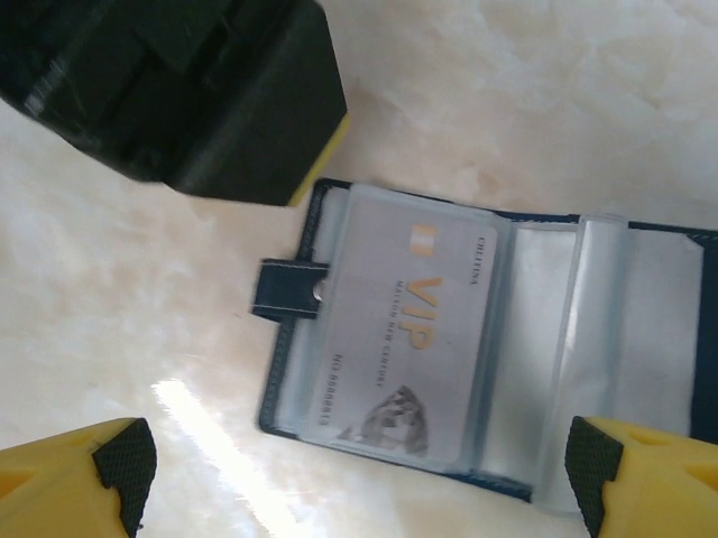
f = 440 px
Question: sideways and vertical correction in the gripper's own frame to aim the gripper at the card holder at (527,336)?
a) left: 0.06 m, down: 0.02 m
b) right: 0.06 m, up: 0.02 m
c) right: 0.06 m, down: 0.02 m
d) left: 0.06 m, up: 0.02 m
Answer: c) right: 0.06 m, down: 0.02 m

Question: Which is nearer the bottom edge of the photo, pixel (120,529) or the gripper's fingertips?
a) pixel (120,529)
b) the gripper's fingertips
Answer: a) pixel (120,529)

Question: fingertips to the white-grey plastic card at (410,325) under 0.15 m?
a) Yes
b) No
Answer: a) Yes

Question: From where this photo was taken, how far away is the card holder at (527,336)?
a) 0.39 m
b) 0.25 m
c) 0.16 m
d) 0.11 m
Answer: c) 0.16 m

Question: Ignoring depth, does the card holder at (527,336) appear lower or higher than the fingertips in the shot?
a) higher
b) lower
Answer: a) higher

